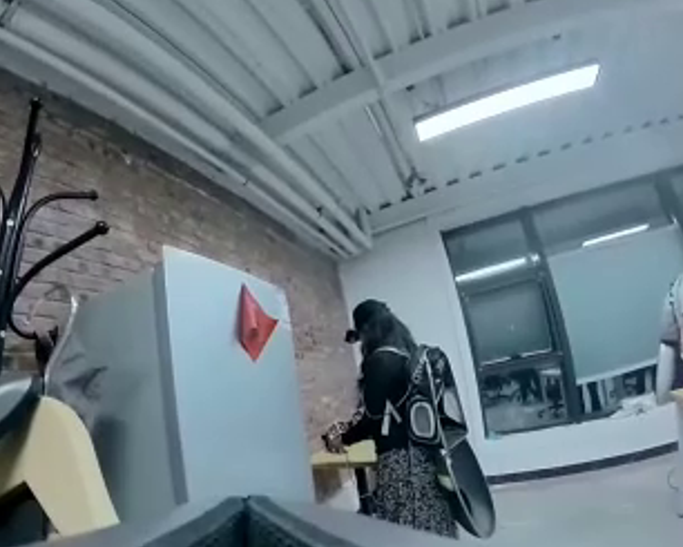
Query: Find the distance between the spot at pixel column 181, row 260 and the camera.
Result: About 65.2 cm
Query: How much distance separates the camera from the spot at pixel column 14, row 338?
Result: About 67.9 cm
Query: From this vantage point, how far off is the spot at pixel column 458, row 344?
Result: About 325.5 cm
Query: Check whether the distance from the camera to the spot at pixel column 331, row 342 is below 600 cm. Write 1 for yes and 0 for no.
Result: 1
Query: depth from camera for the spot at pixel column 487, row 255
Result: About 356.0 cm
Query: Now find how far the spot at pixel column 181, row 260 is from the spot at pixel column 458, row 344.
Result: About 306.2 cm
